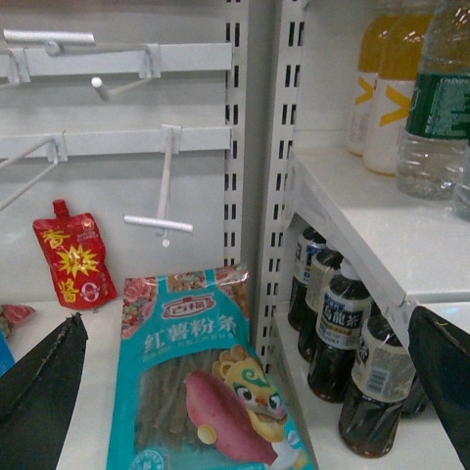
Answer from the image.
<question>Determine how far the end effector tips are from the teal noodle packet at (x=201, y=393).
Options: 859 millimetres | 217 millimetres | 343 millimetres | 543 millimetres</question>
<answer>343 millimetres</answer>
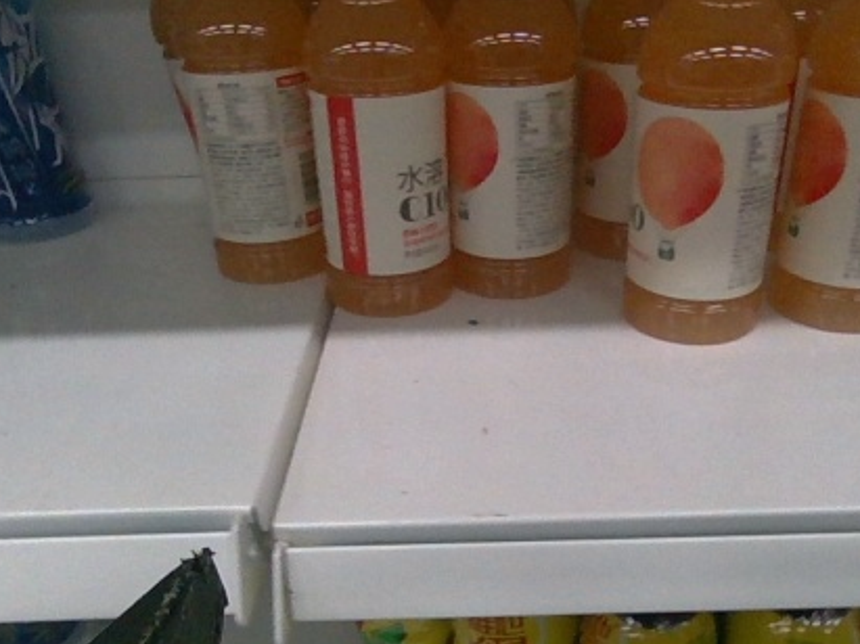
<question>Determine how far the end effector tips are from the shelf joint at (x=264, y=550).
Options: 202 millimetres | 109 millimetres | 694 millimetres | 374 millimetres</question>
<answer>202 millimetres</answer>
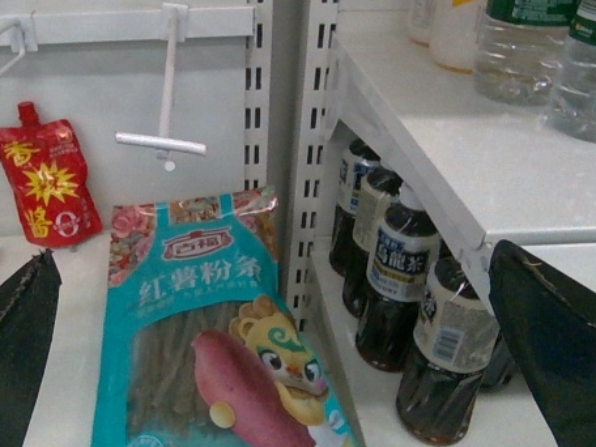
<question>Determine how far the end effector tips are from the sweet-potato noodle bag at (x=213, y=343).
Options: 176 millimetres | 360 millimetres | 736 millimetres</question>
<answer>360 millimetres</answer>
